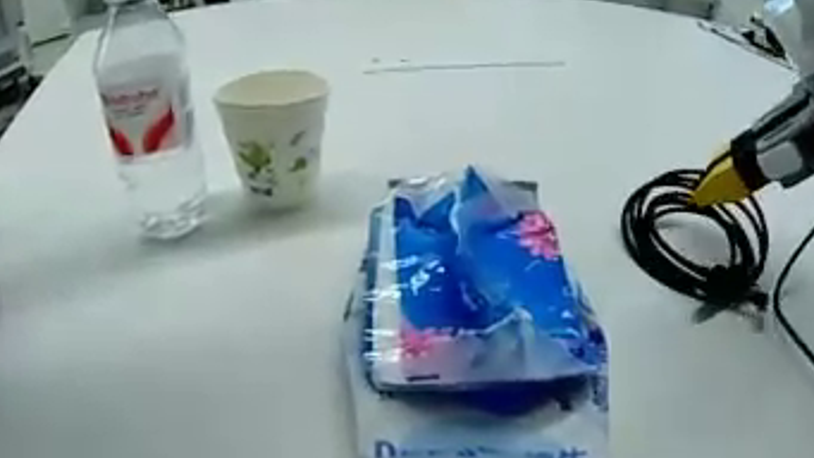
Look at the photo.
Question: If the blue plastic packet near (471, 330) were mistakenly moved to exactly where the paper cup near (273, 137) is, would it shift to the left or right?
Answer: Left

Question: Which direction, right or left as seen by the camera, moves the paper cup near (273, 137) horizontally farther from the blue plastic packet near (471, 330)?
Answer: Left

